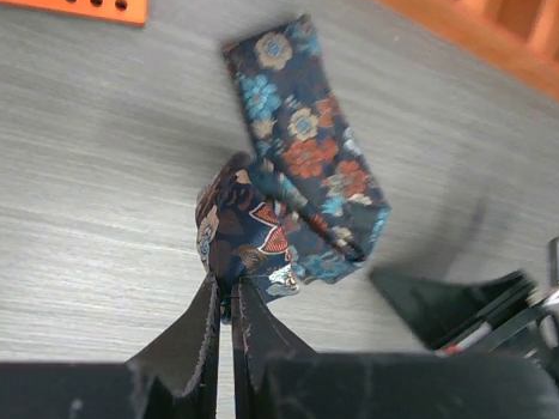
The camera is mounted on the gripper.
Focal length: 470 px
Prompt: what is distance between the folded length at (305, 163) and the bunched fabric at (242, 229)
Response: The folded length at (305, 163) and the bunched fabric at (242, 229) sit about 21.7 cm from each other.

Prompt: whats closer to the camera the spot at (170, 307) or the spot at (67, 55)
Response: From the camera's viewpoint, the closer of the spot at (170, 307) and the spot at (67, 55) is the spot at (67, 55).

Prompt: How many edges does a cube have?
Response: Twelve edges

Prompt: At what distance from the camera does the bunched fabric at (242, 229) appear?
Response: The bunched fabric at (242, 229) is at a depth of 15.2 cm.

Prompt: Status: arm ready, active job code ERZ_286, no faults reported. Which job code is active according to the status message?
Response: ERZ_286

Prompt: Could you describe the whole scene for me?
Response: A dark gripper reaches over a grey wood-grain surface and pinches a piece of dark floral fabric, part of which lies folded flat. Orange objects show at the top left and top right corners. A dark, blurry object sits at the right side.

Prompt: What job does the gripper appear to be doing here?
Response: Handling or folding a floral cloth

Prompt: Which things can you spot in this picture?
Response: I can see a floral cloth, dark gripper fingers, orange objects at the top edges and a blurry dark object on the right, all over a grey wood-grain surface.

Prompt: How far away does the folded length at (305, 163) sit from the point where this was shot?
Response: From the look of it, the folded length at (305, 163) is 36.2 cm from the camera.

